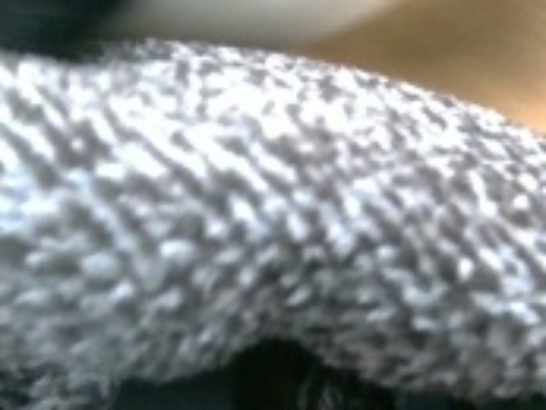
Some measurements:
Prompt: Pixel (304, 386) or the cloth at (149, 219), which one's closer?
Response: the cloth at (149, 219)

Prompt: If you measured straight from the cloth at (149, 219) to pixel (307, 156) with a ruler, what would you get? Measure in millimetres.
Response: approximately 15 mm

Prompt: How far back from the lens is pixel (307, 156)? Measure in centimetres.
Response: approximately 6.2 cm

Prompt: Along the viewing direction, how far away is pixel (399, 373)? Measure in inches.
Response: approximately 2.5 in

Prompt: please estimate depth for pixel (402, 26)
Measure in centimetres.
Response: approximately 18.9 cm

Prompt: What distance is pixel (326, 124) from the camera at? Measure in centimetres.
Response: approximately 6.6 cm

